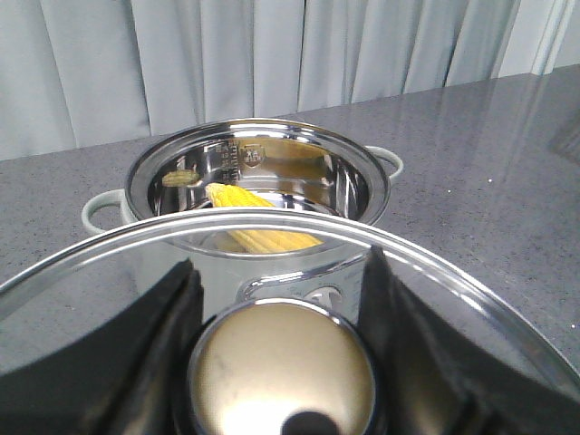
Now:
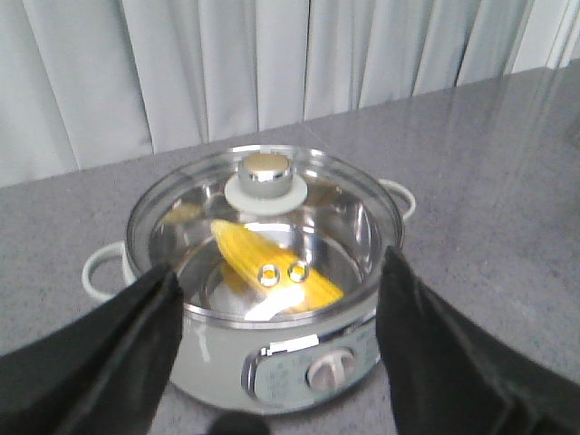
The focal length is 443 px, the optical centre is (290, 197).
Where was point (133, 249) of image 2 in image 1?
[132, 193]
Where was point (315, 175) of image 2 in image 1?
[306, 141]
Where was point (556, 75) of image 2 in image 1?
[541, 81]
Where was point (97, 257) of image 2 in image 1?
[96, 201]
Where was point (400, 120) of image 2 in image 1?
[391, 115]
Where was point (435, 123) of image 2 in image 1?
[424, 118]
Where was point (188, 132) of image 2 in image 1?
[185, 116]
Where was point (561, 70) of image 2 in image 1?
[546, 76]
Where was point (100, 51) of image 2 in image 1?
[103, 30]
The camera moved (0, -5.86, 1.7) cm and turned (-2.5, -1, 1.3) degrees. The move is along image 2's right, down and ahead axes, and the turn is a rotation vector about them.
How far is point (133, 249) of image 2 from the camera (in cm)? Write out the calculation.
Same point in image 1: (132, 193)
Lens distortion: small
Without the rotation = (132, 193) rotated by (2.5, 1, -1.3) degrees = (140, 177)
Shift in y = 177 - 249 = -72 px
Pixels from centre = 177 - 197 = -20 px
Depth = (focal length * move down - pixels from centre * move ahead) / shift = (443 * (-5.86) - (-20) * 1.7) / (-72) = (-2595.98 - (-34)) / (-72) = -2561.98 / (-72) = 35.6 cm
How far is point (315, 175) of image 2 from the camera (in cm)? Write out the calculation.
Same point in image 1: (306, 141)
Lens distortion: small
Without the rotation = (306, 141) rotated by (2.5, 1, -1.3) degrees = (312, 121)
Shift in y = 121 - 175 = -54 px
Pixels from centre = 121 - 197 = -76 px
Depth = (focal length * move down - pixels from centre * move ahead) / shift = (443 * (-5.86) - (-76) * 1.7) / (-54) = (-2595.98 - (-129.2)) / (-54) = -2466.78 / (-54) = 45.7 cm
